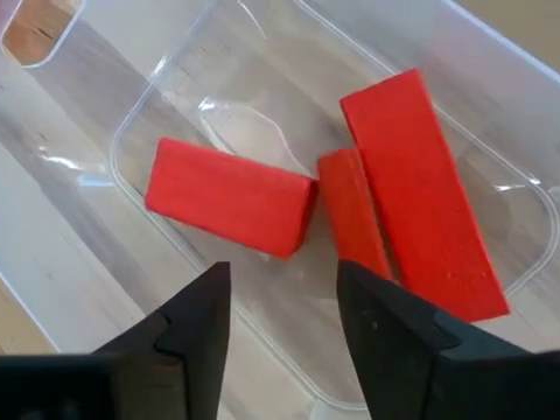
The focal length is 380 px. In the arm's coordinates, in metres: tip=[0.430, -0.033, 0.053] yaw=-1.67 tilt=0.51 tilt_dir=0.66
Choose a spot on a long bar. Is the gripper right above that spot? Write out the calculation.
Long bar: at (422, 193)
Going straight down, the gripper lands at: (323, 255)
Gap right in the picture ≈ 0.038 m
Gap up in the picture ≈ 0.025 m
Picture right, in the arm's axes = (cos(yaw), sin(yaw)) = (cos(-1.67), sin(-1.67)) = (-0.099, -0.995)
Picture up, in the arm's axes = (-sin(yaw), cos(yaw)) = (0.995, -0.099)
Move = gap right × picture right + gap up × picture up = 0.038 × (-0.099, -0.995) + 0.025 × (0.995, -0.099) = (0.021, -0.040) m
Goal = tip + move = (0.430, -0.033) + (0.021, -0.040) = (0.451, -0.073) m
Distance to move = √(0.021² + (-0.040)²) = 0.045 m
Lined up (within 0.02 m)? 0.045 ≥ 0.02, so no
